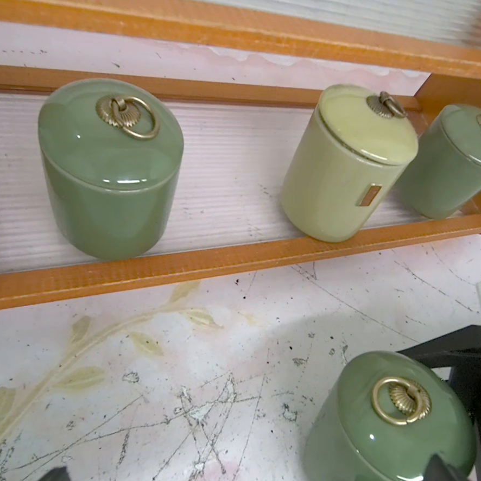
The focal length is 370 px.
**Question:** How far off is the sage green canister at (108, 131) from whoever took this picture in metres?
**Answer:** 0.183 m

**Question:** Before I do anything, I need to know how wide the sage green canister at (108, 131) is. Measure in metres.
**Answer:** 0.071 m

